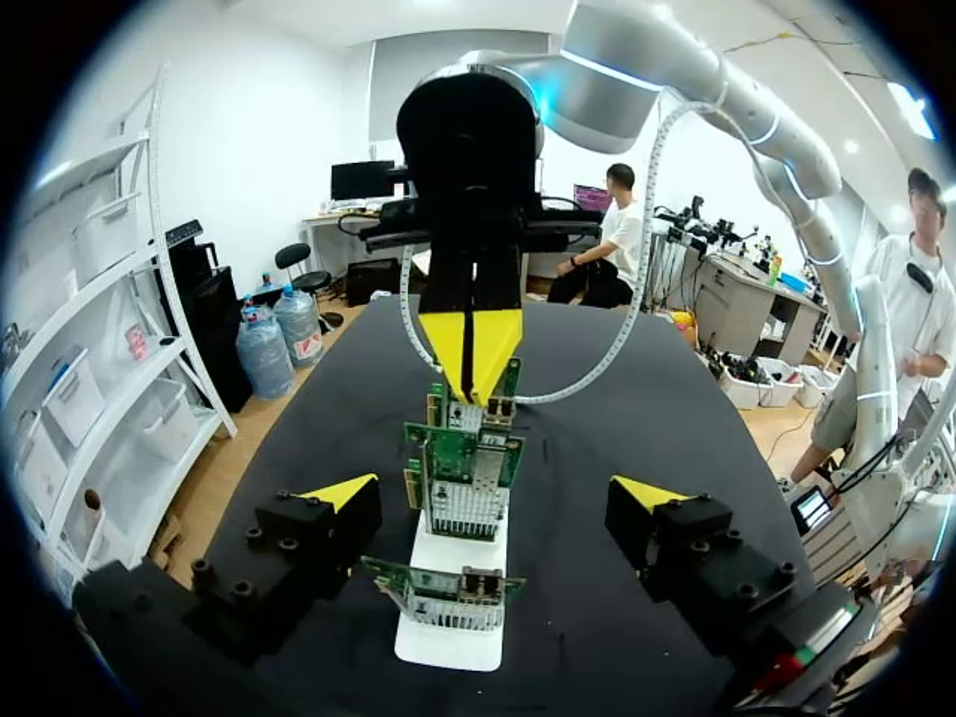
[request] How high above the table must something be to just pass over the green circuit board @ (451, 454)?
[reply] roughly 0.146 m
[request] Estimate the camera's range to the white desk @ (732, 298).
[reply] roughly 1.432 m
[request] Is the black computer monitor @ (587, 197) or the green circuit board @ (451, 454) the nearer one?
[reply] the green circuit board
